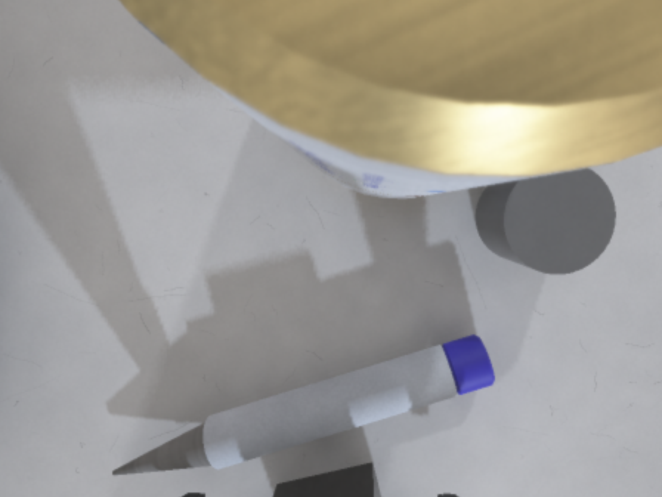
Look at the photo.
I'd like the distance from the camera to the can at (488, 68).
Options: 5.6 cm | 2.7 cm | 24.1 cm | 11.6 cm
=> 2.7 cm
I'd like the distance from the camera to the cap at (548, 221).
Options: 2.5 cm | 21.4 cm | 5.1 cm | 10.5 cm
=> 10.5 cm
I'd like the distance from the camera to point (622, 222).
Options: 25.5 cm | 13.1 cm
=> 13.1 cm
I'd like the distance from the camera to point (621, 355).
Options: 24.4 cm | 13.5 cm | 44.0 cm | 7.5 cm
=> 13.5 cm
